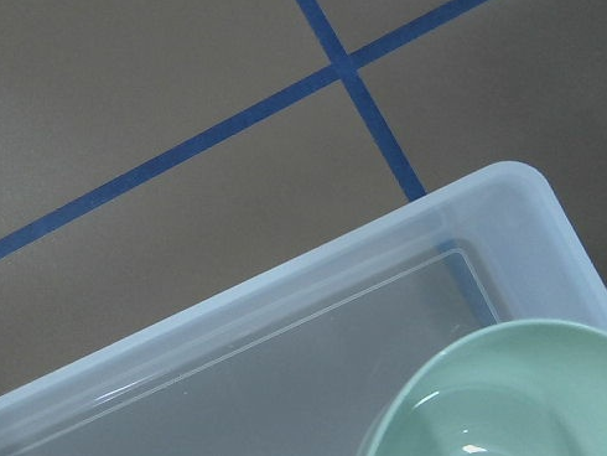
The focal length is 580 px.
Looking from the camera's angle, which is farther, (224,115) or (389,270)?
(224,115)

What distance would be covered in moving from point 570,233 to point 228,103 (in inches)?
7.50

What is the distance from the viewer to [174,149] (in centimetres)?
31.5

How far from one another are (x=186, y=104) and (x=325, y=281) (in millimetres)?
124

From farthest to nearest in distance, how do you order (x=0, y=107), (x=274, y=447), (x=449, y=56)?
(x=0, y=107) > (x=449, y=56) > (x=274, y=447)

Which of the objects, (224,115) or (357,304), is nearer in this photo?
(357,304)

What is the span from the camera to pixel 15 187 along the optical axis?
321 mm

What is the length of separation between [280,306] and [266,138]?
0.296ft

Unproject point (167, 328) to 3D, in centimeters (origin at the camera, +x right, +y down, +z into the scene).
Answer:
(-7.0, 5.2, 30.0)

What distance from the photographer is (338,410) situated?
0.935 ft

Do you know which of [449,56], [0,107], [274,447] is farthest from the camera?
[0,107]

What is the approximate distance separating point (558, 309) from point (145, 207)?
219 millimetres

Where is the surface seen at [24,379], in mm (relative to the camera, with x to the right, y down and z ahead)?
(-147, 80, 305)

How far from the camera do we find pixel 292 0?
1.053ft

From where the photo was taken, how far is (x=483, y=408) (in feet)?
0.741

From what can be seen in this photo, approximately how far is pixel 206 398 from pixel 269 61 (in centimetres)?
18.2

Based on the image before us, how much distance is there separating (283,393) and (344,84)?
0.165 m

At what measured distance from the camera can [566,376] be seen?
0.206 meters

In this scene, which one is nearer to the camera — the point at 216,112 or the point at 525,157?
the point at 525,157

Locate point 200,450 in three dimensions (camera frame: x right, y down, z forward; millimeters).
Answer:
(-52, 111, 289)

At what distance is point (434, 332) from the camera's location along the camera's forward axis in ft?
0.938

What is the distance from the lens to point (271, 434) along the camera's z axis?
0.287 meters

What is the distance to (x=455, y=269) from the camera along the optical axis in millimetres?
289
